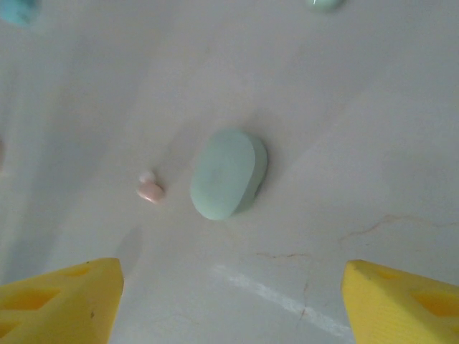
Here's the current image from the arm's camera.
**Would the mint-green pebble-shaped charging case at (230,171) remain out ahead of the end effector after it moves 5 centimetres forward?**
Yes.

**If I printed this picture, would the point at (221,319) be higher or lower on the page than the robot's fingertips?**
Lower.

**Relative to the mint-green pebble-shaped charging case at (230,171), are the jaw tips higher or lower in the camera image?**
Lower.

